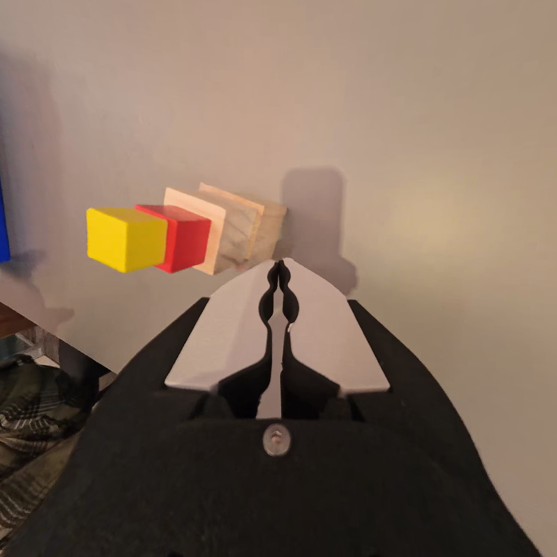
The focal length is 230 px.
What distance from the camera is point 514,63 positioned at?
0.132m

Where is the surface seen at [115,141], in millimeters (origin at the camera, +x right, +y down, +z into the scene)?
(-166, -139, 237)

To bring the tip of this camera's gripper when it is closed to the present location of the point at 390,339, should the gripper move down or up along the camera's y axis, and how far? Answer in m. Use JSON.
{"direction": "down", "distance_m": 0.029}

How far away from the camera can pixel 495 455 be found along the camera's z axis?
0.191 meters

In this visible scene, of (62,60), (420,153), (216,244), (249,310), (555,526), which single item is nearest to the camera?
(249,310)

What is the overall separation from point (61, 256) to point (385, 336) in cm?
40.7

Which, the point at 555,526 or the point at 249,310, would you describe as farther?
the point at 555,526

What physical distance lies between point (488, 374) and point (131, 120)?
14.90 inches

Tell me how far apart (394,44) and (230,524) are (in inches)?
9.13

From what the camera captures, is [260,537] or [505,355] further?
[505,355]

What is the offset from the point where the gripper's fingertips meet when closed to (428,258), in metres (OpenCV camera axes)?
(0.110, -0.006, 0.028)

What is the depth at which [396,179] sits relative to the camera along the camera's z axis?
0.166 meters

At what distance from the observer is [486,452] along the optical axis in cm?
19.3

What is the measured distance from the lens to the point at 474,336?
0.175 meters

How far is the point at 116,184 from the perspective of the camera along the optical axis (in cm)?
25.1

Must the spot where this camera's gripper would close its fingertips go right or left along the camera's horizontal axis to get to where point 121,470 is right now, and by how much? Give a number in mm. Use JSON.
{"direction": "left", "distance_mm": 30}

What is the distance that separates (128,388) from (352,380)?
0.198ft

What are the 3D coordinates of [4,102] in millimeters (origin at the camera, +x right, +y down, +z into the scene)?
(-321, -207, 274)

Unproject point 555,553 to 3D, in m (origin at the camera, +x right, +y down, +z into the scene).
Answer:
(0.231, 0.229, 0.195)

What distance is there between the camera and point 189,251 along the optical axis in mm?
115

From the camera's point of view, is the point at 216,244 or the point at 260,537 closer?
the point at 260,537

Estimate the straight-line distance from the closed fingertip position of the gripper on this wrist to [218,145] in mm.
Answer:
132

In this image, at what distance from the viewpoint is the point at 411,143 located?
0.516ft

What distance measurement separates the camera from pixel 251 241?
15.9cm

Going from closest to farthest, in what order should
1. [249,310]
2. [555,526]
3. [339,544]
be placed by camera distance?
[339,544] → [249,310] → [555,526]

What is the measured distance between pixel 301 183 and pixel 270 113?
0.190ft

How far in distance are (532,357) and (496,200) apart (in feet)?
0.374
